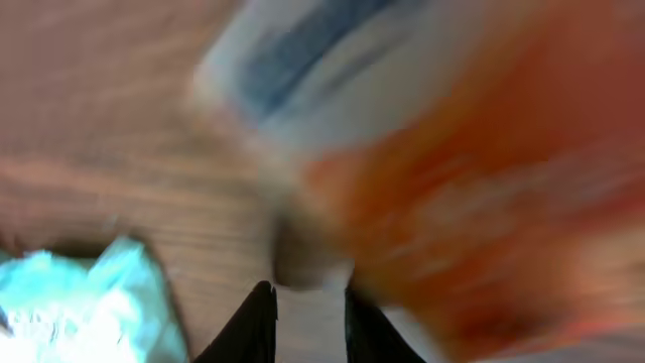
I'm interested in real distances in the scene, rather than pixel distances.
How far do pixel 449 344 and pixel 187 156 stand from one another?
9.3 cm

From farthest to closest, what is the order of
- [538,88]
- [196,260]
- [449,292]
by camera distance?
[196,260]
[449,292]
[538,88]

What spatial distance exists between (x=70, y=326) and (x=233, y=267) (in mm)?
63

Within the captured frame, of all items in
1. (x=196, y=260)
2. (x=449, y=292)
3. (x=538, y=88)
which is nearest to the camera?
(x=538, y=88)

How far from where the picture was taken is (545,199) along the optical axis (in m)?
0.070

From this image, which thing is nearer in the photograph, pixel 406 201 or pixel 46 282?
pixel 406 201

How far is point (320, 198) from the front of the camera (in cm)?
8.6

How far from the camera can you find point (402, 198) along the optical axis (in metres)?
0.080

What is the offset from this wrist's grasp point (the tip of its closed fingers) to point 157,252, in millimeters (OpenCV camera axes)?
(-57, -9, 19)

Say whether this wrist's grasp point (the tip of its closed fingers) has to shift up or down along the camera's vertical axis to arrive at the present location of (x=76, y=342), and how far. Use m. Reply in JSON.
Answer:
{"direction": "down", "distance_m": 0.022}

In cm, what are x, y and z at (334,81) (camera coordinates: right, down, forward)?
(0.3, -2.2, 7.2)

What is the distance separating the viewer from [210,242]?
0.105m

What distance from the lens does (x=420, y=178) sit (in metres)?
0.076

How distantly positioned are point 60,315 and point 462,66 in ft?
0.476

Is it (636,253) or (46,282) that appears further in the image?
(46,282)

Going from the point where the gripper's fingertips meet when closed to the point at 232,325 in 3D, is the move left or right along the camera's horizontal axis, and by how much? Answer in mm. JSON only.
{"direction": "left", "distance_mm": 18}

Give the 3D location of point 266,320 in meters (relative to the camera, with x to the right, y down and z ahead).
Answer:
(-0.013, 0.033, 0.077)

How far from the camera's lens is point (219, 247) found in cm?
10.4

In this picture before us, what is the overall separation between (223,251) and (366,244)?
0.047 meters

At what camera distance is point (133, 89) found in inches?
3.46

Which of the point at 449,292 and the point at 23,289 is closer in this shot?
the point at 449,292

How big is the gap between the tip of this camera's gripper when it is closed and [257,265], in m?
0.022

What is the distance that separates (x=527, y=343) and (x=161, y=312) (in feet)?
0.387

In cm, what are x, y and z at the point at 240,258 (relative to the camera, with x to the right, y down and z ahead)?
(-2.5, 2.5, 10.4)

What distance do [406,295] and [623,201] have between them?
53 mm

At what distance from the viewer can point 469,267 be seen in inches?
3.24

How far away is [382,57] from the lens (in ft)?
0.220
